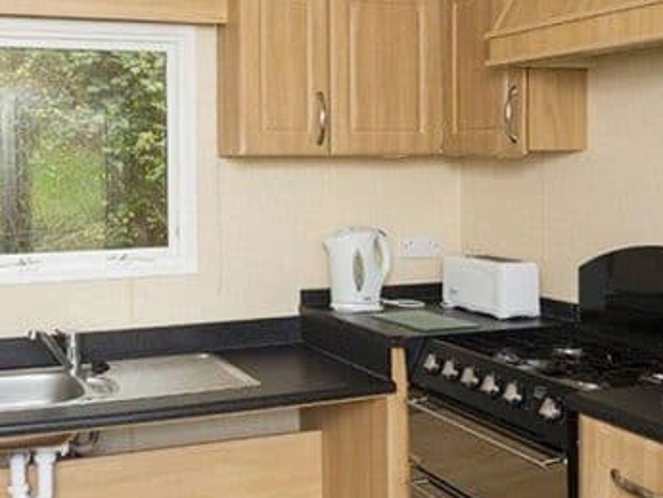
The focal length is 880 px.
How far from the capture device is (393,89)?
10.2 ft

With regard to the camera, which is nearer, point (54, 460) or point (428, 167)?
point (54, 460)

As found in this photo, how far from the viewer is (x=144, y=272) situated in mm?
3030

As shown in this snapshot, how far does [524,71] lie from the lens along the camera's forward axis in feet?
9.43

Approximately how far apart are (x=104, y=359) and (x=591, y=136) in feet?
5.73

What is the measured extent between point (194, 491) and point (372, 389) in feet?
2.45

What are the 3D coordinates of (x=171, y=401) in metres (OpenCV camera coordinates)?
(-0.43, 0.41, 2.39)

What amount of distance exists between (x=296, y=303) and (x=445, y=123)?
843 millimetres

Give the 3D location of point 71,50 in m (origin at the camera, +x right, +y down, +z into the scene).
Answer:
(-0.88, -0.67, 2.86)

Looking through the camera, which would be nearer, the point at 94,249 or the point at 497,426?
the point at 497,426

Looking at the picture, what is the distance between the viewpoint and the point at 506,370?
235 cm

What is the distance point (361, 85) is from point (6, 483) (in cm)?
173

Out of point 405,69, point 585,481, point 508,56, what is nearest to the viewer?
point 585,481

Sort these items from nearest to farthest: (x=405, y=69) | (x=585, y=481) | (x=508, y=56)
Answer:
(x=585, y=481), (x=508, y=56), (x=405, y=69)

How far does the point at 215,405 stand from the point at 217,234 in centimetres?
86

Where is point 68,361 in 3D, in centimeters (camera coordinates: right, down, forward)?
(-82, 35, 270)

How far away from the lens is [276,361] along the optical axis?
2978mm

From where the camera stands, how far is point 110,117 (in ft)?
9.70

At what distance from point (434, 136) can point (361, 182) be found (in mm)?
351

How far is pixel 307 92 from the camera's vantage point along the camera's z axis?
2.97m

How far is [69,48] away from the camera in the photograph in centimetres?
285

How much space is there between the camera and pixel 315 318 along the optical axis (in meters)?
3.17

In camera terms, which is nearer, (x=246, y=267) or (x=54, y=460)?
(x=54, y=460)
